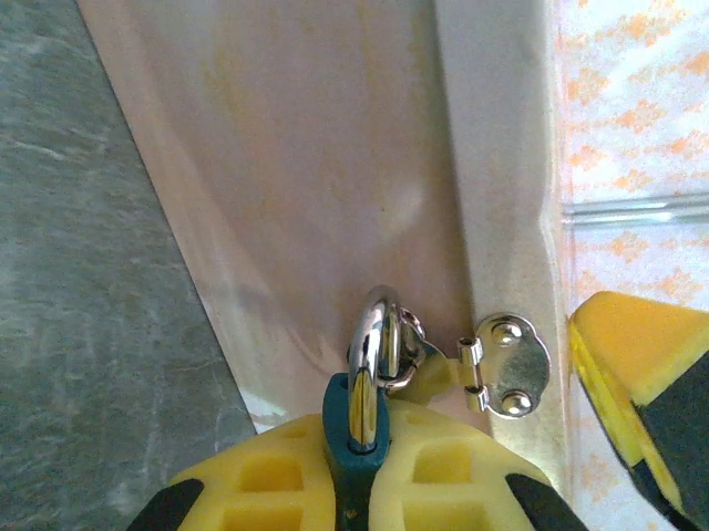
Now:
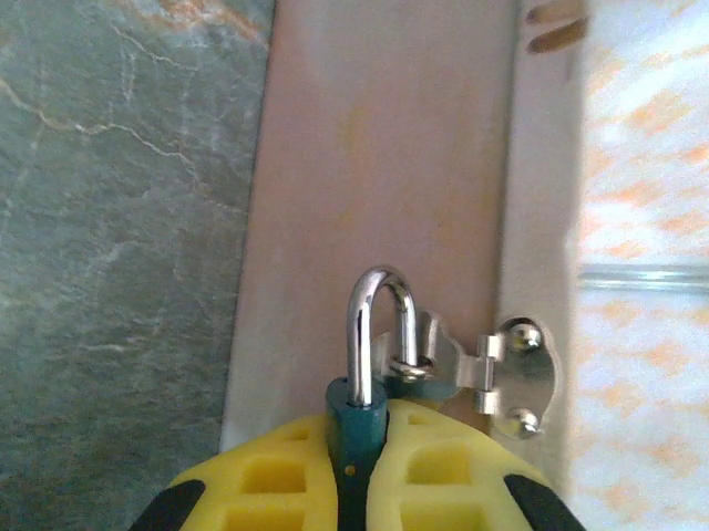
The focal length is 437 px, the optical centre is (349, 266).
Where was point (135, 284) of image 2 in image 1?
[69, 90]
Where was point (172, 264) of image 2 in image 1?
[114, 82]
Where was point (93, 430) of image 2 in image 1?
[33, 237]
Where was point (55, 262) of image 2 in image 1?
out of view
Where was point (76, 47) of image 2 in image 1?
out of view
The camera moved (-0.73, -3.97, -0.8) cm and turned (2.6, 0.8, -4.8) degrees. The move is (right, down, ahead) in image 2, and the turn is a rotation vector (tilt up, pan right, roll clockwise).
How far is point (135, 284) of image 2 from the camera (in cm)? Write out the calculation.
In image 1: (69, 90)
Lens distortion: small
Corrected for the turn = (69, 90) rotated by (-2.6, -0.8, 4.8) degrees = (80, 89)
Shift in y = 89 − 284 = -195 px
Pixels from centre = 89 − 266 = -177 px
Depth = (focal length × move down − pixels from centre × move ahead) / shift = (437 × (-3.97) − (-177) × (-0.8)) / (-195) = (-1734.89 − 141.6) / (-195) = -1876.49 / (-195) = 9.6 cm
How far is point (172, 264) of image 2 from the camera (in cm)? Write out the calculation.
In image 1: (114, 82)
Lens distortion: small
Corrected for the turn = (114, 82) rotated by (-2.6, -0.8, 4.8) degrees = (126, 85)
Shift in y = 85 − 264 = -179 px
Pixels from centre = 85 − 266 = -181 px
Depth = (focal length × move down − pixels from centre × move ahead) / shift = (437 × (-3.97) − (-181) × (-0.8)) / (-179) = (-1734.89 − 144.8) / (-179) = -1879.69 / (-179) = 10.5 cm
